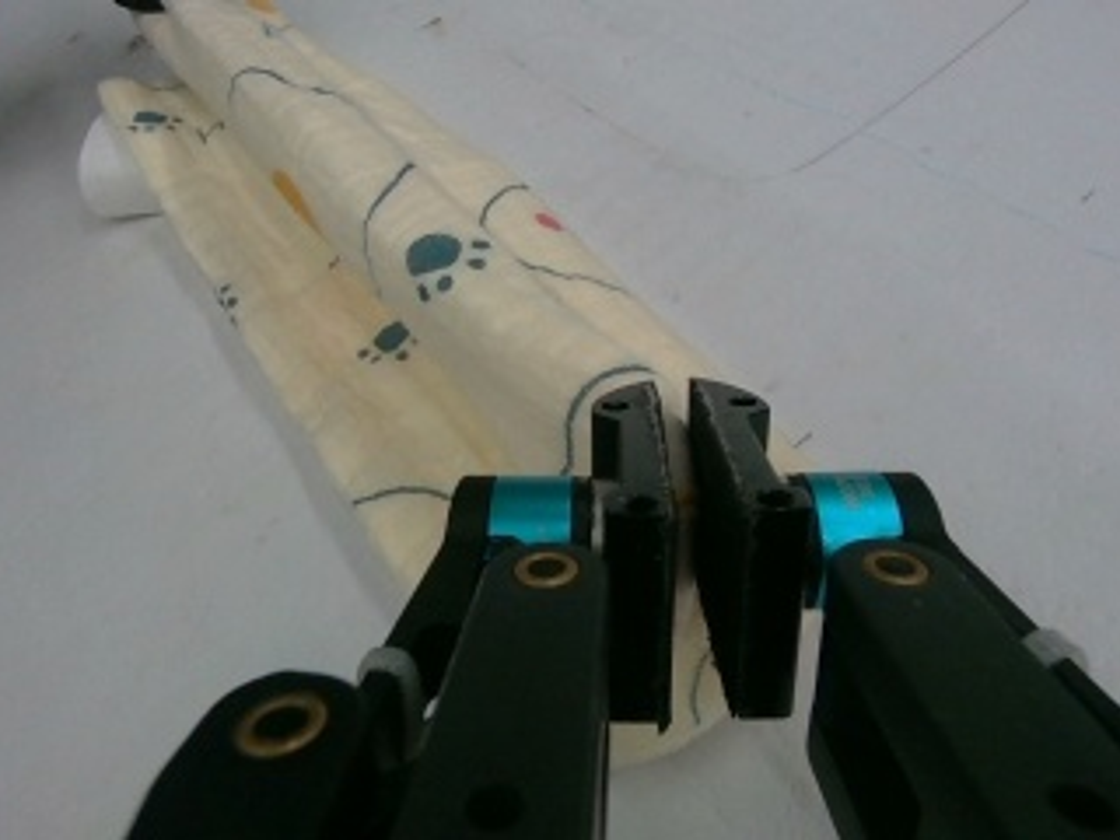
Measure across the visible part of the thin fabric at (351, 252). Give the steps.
True size ≈ 8.3 cm
Endpoints: (238, 326), (490, 162)
Size in pixels = √((490 − 238)² + (326 − 162)²) = 301 px
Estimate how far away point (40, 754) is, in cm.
15.9
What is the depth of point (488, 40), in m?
0.266
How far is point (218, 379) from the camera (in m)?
0.207
